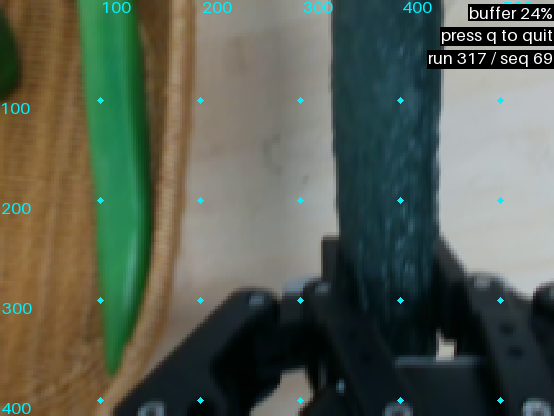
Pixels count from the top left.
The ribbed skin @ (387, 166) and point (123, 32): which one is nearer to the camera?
ribbed skin @ (387, 166)
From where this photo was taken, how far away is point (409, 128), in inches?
5.9
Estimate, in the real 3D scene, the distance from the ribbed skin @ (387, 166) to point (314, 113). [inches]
7.7
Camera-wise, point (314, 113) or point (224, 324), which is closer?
point (224, 324)
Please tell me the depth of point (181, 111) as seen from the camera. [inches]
11.7
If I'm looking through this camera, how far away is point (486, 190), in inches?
12.6
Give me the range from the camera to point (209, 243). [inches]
13.3
